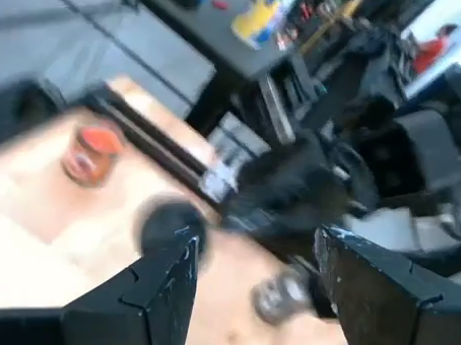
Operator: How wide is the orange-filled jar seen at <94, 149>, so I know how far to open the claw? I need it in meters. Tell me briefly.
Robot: 0.067 m, roughly.
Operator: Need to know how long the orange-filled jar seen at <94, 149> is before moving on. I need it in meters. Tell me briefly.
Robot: Probably 0.110 m.
